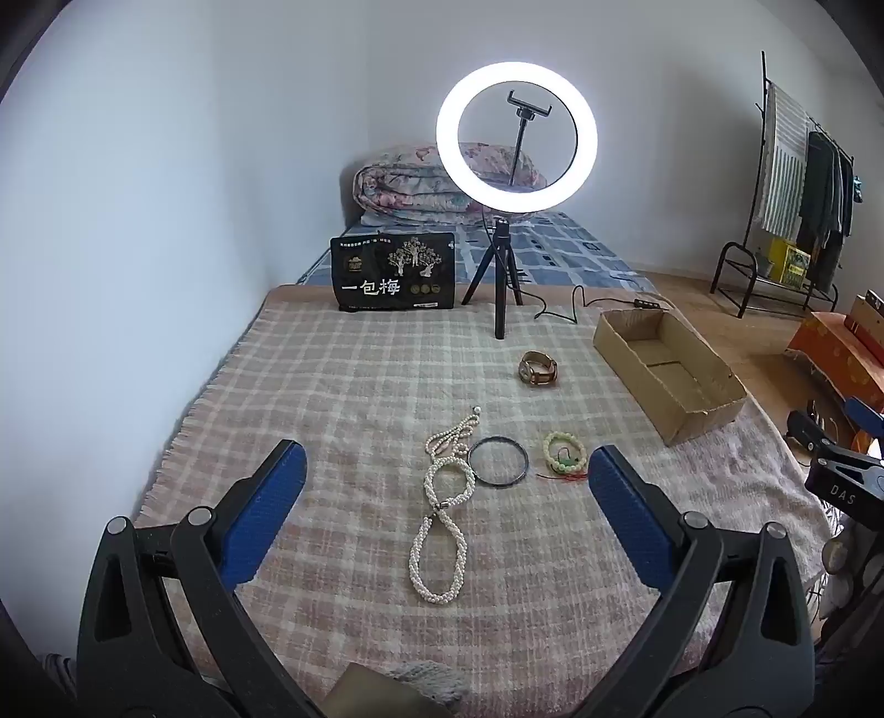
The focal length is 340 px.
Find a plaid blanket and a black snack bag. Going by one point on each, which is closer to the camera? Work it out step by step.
Plaid blanket: pixel (551, 602), depth ≈ 23.2 cm
Black snack bag: pixel (379, 270), depth ≈ 62.0 cm
Depths: 23.2 < 62.0
Answer: plaid blanket
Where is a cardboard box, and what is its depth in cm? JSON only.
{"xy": [683, 385], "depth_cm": 46.4}
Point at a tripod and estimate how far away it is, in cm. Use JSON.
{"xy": [501, 243], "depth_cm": 56.8}
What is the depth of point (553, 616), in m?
0.220
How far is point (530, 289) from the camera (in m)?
0.740
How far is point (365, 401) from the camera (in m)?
0.445
